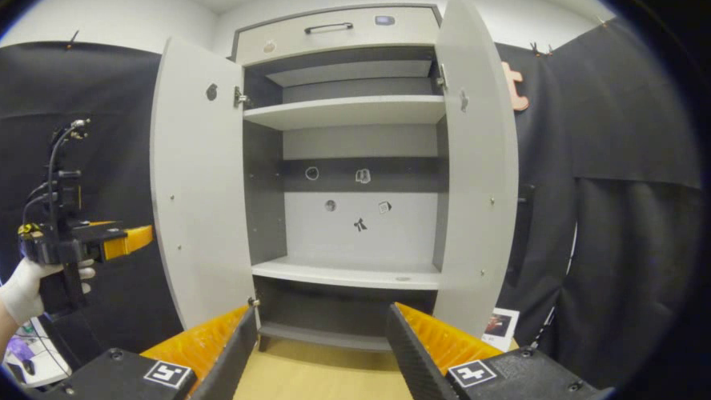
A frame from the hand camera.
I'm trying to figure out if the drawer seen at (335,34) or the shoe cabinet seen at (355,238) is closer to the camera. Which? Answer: The drawer, by the look of it.
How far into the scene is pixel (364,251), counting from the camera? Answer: That's 888 millimetres.
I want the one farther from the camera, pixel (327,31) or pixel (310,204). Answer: Pixel (310,204), it's more distant.
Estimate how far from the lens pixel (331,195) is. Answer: Pixel (331,195) sits about 883 millimetres away.
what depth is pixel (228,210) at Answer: It's about 533 millimetres away.
